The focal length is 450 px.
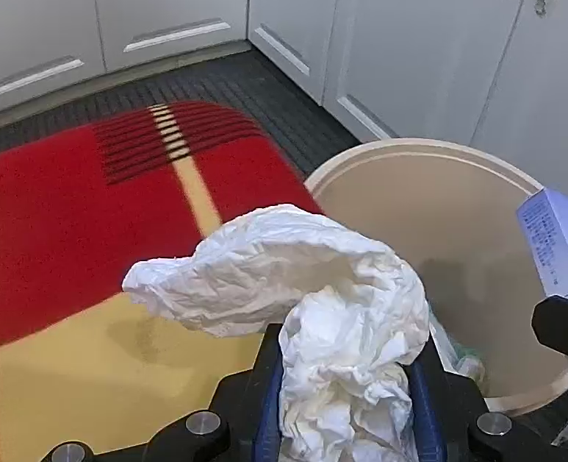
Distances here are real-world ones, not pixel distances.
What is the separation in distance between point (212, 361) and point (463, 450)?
13.4 centimetres

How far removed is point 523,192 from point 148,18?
116.9 cm

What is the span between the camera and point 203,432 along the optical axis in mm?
76

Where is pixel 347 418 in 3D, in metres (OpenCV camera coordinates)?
(0.013, 0.040, 0.089)

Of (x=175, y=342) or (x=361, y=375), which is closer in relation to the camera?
(x=361, y=375)

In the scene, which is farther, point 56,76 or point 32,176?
point 56,76

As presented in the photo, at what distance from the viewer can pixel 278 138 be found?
3.685 feet

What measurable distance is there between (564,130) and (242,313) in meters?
0.624

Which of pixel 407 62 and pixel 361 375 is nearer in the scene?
pixel 361 375

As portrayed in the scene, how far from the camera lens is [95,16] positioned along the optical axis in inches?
42.85

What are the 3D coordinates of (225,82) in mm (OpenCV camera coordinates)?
(-181, -441, 1297)

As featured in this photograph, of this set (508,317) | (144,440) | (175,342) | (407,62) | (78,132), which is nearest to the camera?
(144,440)

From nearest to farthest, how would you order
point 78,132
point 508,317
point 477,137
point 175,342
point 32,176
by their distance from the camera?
point 175,342
point 32,176
point 78,132
point 508,317
point 477,137

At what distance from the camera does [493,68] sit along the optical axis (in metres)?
0.632

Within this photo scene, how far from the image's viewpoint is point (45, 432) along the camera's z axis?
159 millimetres

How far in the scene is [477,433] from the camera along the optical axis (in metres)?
0.070

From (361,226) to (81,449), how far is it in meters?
0.398

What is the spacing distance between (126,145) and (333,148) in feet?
2.802

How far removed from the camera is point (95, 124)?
0.295m

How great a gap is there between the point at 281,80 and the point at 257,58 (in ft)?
0.506

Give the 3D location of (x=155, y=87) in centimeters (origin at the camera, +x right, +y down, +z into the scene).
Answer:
(-39.4, -42.3, 127.5)

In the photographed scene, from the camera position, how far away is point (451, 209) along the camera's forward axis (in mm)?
446

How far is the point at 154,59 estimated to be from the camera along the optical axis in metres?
1.279
